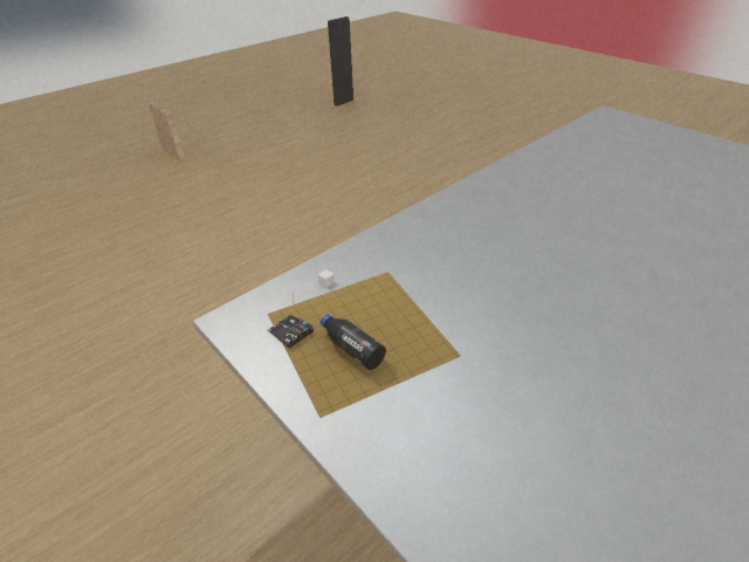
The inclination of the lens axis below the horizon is 40 deg.
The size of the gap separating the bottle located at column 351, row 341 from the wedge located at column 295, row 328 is 0.8 in.
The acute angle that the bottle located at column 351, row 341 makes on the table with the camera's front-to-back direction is 44 deg.
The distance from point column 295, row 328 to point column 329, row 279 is 6.9 in.
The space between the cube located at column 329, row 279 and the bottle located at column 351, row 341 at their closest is 5.3 in.
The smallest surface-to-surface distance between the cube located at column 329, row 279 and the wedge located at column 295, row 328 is 4.8 in.
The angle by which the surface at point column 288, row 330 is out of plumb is 77 deg.
